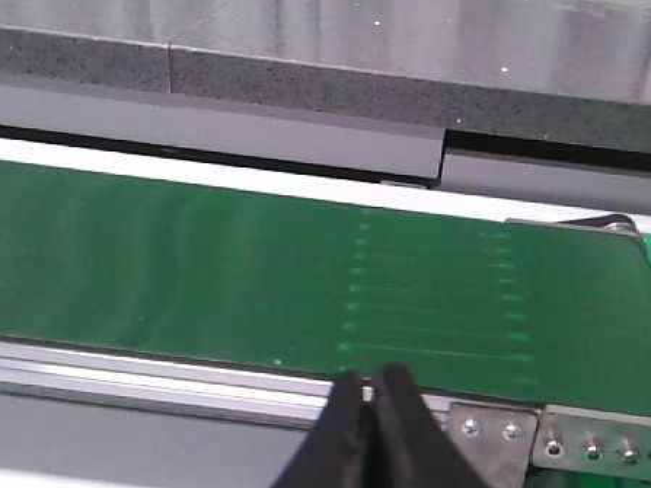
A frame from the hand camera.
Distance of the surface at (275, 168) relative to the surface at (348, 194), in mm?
75
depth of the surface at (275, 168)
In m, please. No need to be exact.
0.62
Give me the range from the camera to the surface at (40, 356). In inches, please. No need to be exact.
11
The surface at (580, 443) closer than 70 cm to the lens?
yep
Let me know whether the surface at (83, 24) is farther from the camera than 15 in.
yep
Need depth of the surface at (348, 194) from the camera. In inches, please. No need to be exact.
23
